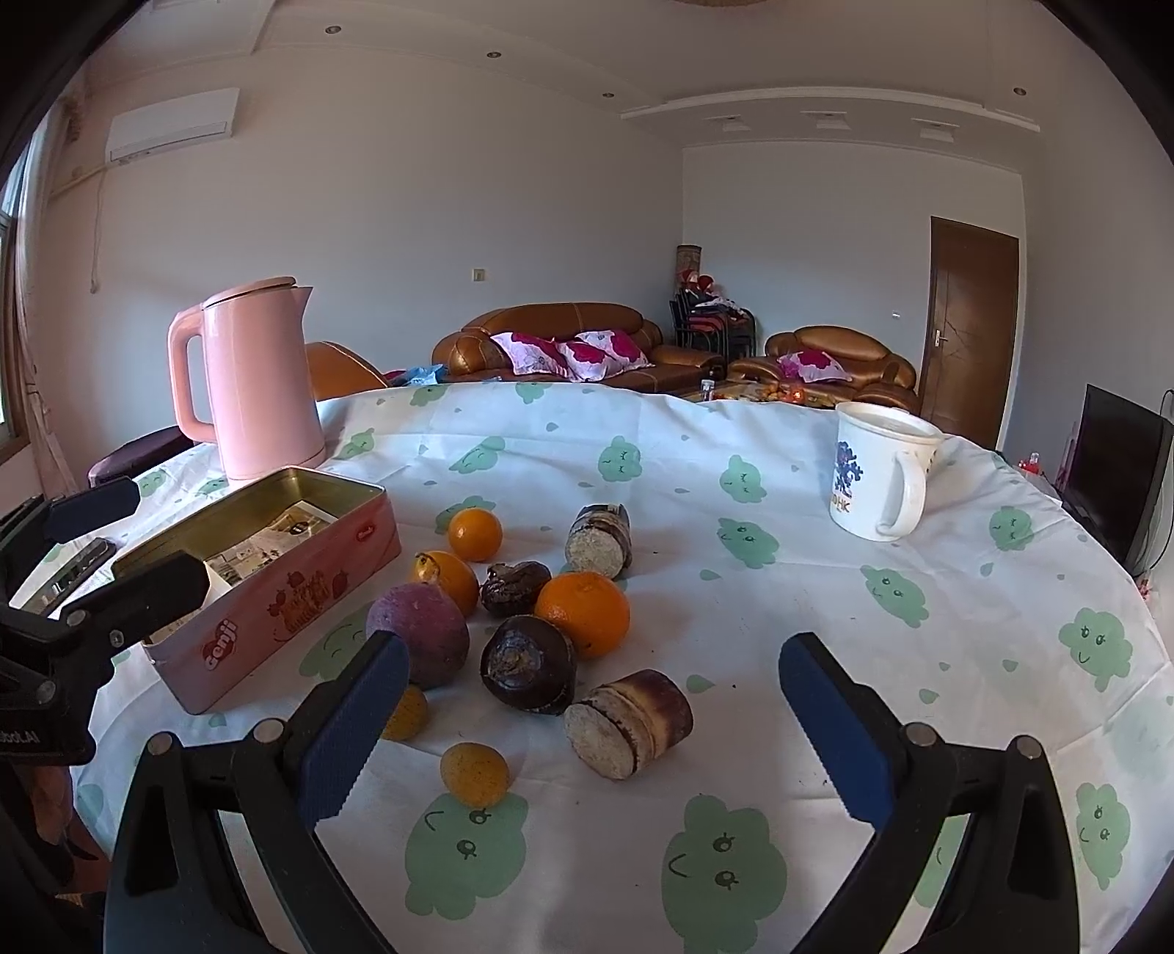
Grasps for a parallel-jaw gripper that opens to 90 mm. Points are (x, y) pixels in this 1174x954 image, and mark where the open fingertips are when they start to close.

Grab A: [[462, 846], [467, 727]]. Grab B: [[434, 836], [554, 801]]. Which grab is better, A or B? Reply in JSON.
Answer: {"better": "A", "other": "slips"}

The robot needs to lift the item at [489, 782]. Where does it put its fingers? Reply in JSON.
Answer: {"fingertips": [[422, 799], [535, 765]]}

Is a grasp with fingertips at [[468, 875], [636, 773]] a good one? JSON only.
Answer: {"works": false, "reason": "finger_hits_object"}

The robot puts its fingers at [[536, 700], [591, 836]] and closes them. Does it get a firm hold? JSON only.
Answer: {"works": false, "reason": "slips"}

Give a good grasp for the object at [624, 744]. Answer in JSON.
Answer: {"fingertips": [[539, 725], [716, 740]]}

